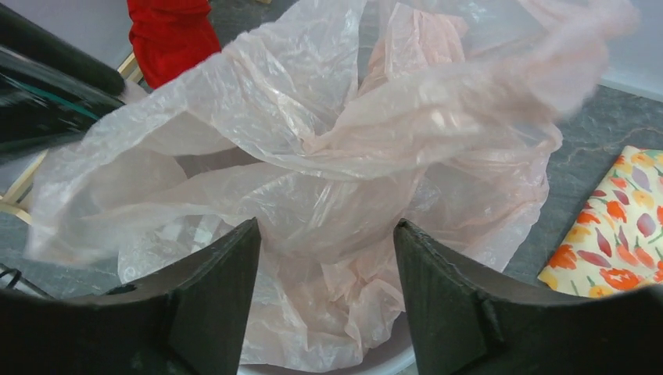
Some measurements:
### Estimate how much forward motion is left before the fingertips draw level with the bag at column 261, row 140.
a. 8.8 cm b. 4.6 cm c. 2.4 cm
c

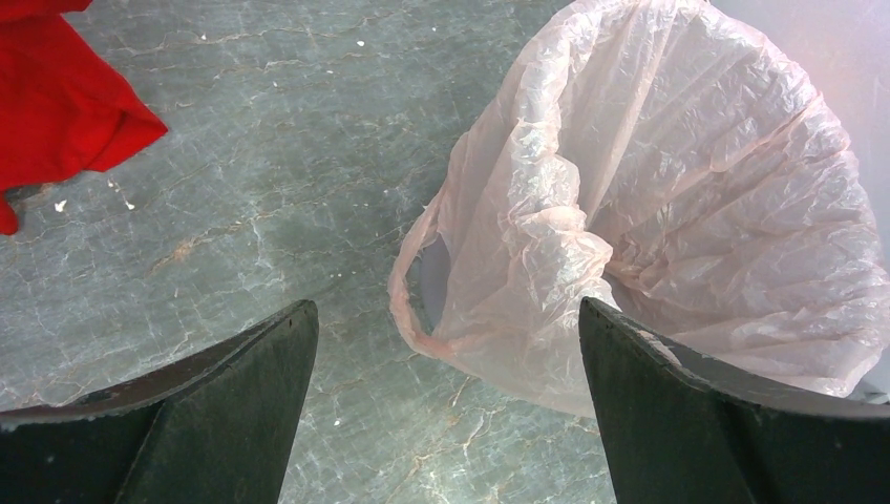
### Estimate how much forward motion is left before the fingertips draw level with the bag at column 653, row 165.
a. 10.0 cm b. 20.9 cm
b

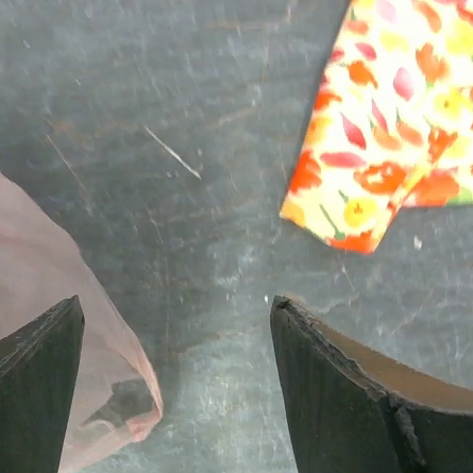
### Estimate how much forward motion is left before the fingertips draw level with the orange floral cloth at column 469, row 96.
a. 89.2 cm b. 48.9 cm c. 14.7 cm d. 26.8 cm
d

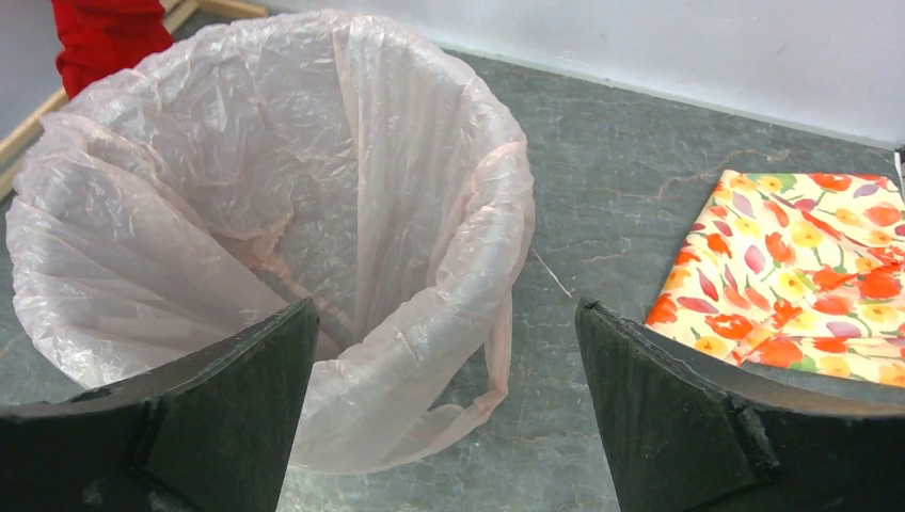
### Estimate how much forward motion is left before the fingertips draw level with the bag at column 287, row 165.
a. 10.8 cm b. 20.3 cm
b

